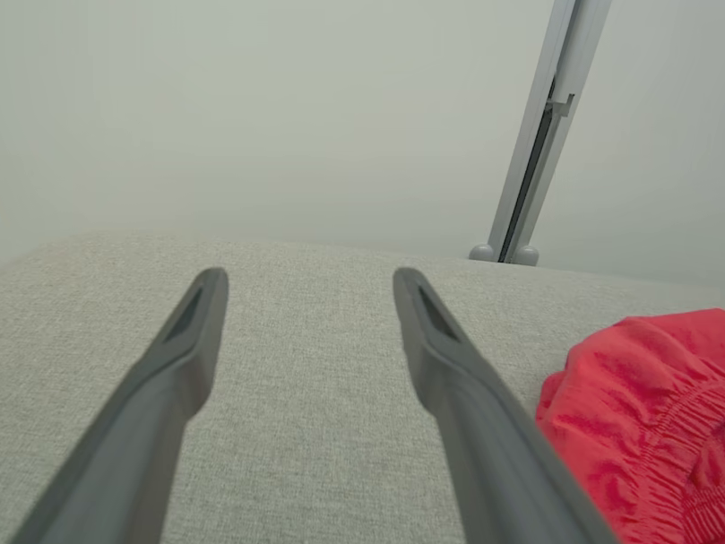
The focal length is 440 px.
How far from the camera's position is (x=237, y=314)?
0.329m

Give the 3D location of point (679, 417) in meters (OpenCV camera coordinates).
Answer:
(0.148, 0.068, 0.210)

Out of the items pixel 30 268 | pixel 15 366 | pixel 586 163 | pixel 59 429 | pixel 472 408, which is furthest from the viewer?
pixel 586 163

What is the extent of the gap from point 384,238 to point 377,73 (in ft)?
0.941

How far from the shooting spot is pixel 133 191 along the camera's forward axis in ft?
2.589

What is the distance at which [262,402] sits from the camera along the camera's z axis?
25.4 centimetres

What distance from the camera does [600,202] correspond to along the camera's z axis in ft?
2.641

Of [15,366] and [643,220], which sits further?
[643,220]

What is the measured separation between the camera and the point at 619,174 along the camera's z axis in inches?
30.70

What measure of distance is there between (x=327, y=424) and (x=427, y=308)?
0.175m

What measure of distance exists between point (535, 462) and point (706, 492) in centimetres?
20.4

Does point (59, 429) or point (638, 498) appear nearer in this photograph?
point (638, 498)

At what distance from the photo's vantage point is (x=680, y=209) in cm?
80.9

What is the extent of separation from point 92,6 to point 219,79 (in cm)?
22.2

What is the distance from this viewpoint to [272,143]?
74.8 cm

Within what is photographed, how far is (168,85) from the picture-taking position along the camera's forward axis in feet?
2.306

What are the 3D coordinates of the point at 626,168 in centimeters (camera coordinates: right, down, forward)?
(44.7, -17.7, 77.3)

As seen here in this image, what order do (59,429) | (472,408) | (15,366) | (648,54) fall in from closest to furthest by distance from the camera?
(472,408) → (59,429) → (15,366) → (648,54)

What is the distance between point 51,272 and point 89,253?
4.6 cm

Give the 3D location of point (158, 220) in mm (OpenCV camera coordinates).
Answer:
(-396, -101, 808)

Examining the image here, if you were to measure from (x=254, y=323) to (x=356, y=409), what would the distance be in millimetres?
108

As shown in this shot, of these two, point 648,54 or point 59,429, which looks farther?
point 648,54

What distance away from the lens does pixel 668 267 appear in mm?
867
